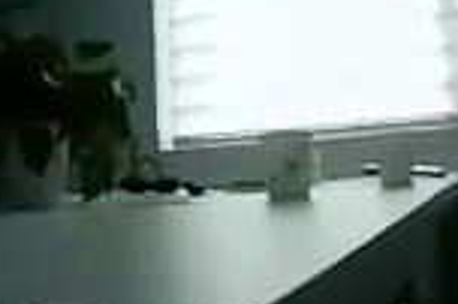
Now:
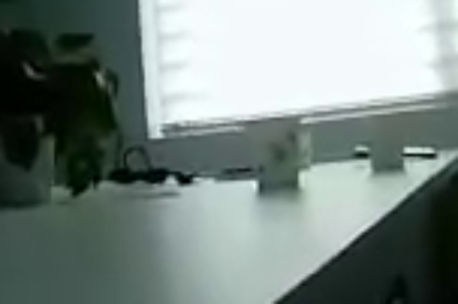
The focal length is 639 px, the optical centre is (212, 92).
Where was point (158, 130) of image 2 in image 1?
[169, 142]
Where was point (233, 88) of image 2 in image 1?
[245, 103]
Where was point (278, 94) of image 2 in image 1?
[290, 110]
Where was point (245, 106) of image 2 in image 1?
[258, 121]
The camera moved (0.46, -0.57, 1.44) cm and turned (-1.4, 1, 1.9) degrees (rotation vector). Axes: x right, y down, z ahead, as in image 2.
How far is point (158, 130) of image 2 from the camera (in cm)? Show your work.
Same point in image 1: (169, 142)
Lens distortion: small
Corrected for the turn = (169, 142) rotated by (1.4, -1, -1.9) degrees = (159, 128)
Disparity in y = 128 − 130 = -2 px, too small to triangulate
Estimated depth ≈ 255.3 cm
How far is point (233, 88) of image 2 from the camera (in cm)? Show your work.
Same point in image 1: (245, 103)
Lens distortion: small
Corrected for the turn = (245, 103) rotated by (1.4, -1, -1.9) degrees = (234, 86)
Disparity in y = 86 − 88 = -2 px, too small to triangulate
Estimated depth ≈ 248.6 cm
